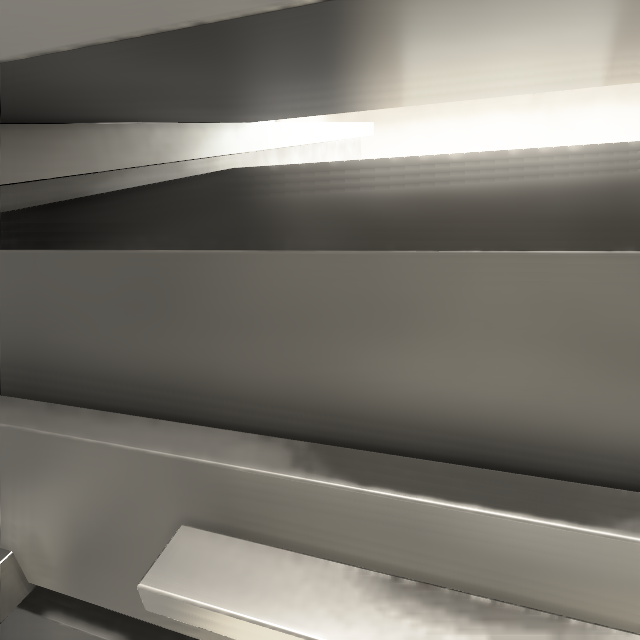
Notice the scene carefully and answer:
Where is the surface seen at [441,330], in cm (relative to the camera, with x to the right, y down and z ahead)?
(5.9, 0.5, 20.8)

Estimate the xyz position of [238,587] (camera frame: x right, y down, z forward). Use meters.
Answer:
(-0.040, 0.132, 0.213)

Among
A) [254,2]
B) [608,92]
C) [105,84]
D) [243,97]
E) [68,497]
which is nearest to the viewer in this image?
[254,2]

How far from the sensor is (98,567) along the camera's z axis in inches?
12.90

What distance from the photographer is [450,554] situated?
210 mm

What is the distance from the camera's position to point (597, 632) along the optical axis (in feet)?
0.596

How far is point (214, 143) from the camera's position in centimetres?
80.9

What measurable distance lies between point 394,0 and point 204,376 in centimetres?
21.3

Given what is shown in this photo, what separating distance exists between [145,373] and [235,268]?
0.109 metres

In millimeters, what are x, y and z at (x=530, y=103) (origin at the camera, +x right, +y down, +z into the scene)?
(1299, -1336, 2653)

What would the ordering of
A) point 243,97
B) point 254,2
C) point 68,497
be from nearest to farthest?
1. point 254,2
2. point 68,497
3. point 243,97

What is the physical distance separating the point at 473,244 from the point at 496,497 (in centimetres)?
11.8

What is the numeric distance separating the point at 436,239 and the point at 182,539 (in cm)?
21.4

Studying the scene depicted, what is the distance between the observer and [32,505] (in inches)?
12.63

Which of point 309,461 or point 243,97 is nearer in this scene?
point 309,461

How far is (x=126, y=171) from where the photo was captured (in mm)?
672

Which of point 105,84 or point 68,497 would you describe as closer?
point 105,84

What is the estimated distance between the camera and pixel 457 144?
286.7 centimetres

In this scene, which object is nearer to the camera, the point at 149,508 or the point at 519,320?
the point at 519,320

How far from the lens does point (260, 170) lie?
2.658 ft

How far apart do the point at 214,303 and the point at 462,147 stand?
3032 mm

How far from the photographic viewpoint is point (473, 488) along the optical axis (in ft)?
0.679

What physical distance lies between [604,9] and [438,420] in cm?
19.7
